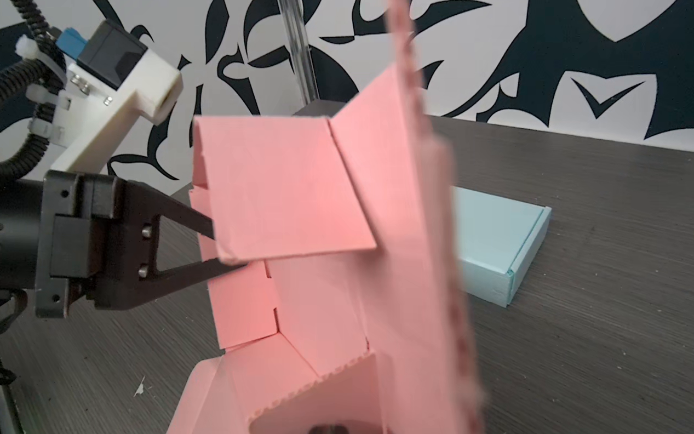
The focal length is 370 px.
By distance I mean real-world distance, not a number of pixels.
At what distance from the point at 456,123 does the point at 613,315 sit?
15.92 inches

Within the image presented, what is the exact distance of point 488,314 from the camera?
35.2cm

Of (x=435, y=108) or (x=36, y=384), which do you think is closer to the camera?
(x=36, y=384)

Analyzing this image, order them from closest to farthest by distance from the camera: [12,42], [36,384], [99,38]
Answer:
1. [99,38]
2. [36,384]
3. [12,42]

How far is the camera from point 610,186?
0.460m

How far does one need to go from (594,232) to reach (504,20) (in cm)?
34.6

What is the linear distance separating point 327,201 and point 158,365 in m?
0.379

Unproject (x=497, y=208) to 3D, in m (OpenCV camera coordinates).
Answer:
(0.158, -0.007, 0.403)

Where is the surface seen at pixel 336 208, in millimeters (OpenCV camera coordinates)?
(-3, -2, 88)

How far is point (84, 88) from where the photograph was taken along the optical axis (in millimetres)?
200

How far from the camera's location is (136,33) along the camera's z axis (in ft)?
2.050

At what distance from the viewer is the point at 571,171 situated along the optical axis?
49.5 centimetres

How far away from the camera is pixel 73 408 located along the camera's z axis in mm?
354

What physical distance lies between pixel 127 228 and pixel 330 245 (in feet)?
0.526

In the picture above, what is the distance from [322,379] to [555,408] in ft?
0.873

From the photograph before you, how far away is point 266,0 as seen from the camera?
79.0 centimetres

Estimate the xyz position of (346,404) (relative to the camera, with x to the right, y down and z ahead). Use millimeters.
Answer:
(0, 47, 96)

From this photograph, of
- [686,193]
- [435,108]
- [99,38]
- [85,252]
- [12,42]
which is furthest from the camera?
[435,108]

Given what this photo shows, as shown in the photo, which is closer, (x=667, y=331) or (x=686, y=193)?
(x=667, y=331)

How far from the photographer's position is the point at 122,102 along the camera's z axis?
199 millimetres

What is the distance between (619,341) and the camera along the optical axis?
1.026 feet

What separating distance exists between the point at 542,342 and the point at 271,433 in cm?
30.6

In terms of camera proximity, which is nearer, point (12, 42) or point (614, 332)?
point (614, 332)
